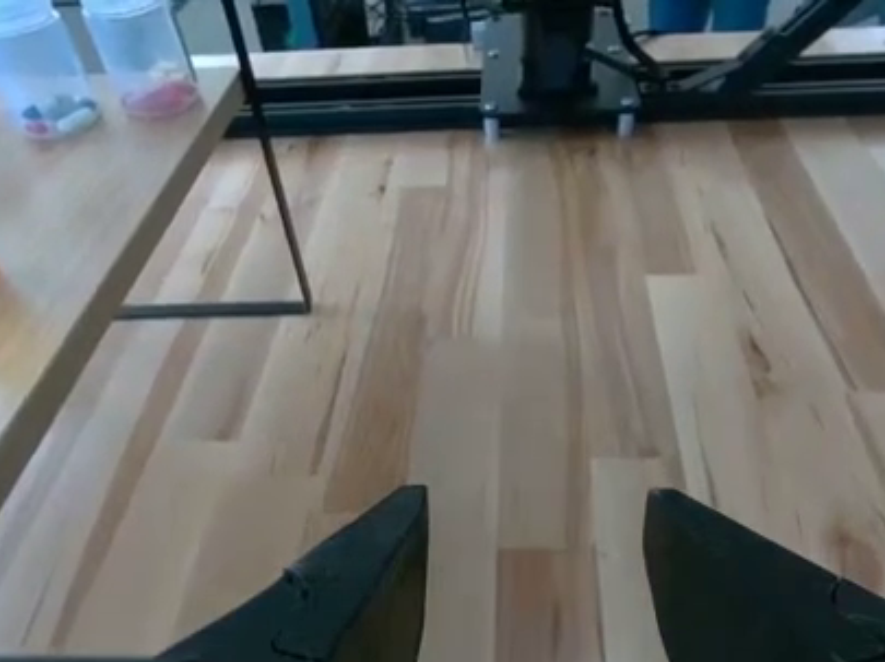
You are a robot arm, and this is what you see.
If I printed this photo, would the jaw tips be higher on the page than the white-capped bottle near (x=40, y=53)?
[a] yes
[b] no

b

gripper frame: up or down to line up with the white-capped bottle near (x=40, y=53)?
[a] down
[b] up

b

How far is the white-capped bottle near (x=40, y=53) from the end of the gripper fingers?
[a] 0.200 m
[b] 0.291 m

b

